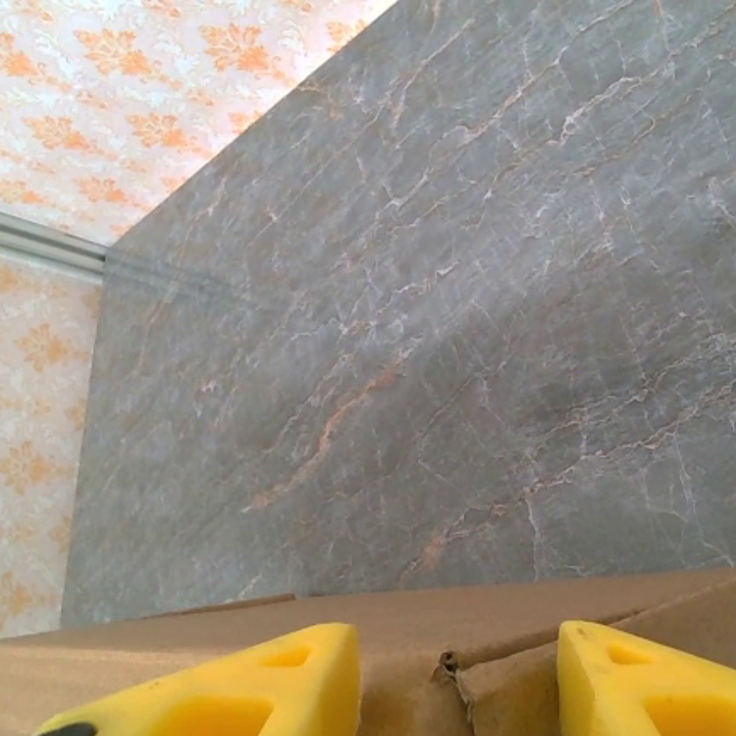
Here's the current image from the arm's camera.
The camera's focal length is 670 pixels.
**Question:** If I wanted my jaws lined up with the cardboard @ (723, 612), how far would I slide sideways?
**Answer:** 5.5 centimetres right

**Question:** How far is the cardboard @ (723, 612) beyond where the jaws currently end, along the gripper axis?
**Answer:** Around 3.7 centimetres

